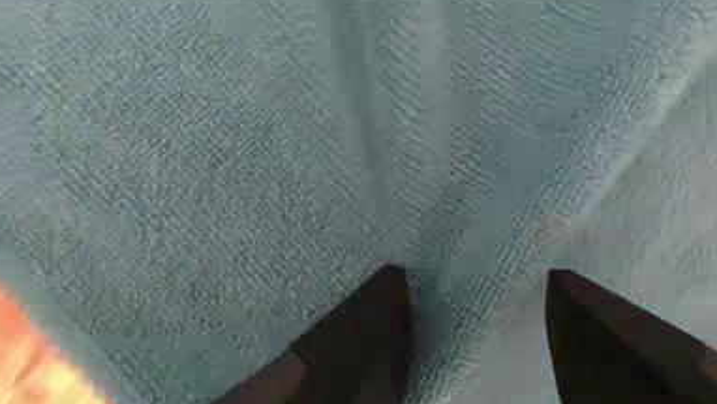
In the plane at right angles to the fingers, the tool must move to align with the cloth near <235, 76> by 4.4 cm to the left and 3.9 cm up.
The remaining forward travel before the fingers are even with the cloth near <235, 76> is 1.1 cm.
